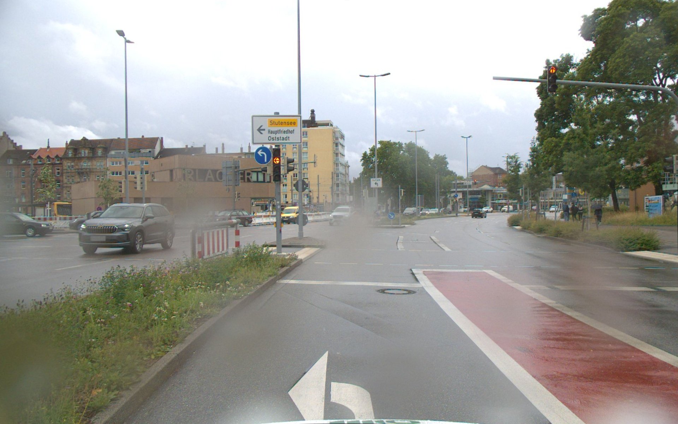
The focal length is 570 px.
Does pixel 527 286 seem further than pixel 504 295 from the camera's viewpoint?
Yes

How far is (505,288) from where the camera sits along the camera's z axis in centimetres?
1131

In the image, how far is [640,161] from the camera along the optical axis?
152ft

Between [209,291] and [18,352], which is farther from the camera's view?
[209,291]

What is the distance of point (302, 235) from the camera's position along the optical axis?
2740 cm

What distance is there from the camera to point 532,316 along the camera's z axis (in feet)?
27.4

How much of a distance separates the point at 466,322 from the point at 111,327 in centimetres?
447

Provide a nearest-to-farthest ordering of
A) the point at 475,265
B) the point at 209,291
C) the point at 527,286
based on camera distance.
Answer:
the point at 209,291
the point at 527,286
the point at 475,265

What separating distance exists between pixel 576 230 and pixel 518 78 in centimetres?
1268

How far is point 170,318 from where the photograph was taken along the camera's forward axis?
22.5 ft

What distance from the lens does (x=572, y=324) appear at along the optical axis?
305 inches

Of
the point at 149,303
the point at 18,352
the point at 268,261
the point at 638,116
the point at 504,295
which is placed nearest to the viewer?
the point at 18,352

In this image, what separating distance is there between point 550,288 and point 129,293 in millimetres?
7738

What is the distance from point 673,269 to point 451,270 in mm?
5725

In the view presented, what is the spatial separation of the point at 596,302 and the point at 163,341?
7.17 m

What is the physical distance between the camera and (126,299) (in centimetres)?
735

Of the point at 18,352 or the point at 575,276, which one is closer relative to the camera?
the point at 18,352

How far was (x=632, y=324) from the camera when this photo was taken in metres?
7.92

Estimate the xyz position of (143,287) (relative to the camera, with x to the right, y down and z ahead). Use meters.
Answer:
(-3.00, 1.13, 8.51)

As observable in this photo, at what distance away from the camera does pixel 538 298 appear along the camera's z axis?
398 inches

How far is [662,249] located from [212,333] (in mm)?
19535

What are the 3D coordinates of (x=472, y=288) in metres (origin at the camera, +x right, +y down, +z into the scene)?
(2.52, 1.50, 11.22)

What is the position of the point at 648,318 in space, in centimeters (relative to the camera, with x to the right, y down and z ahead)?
(438, 151, 821)
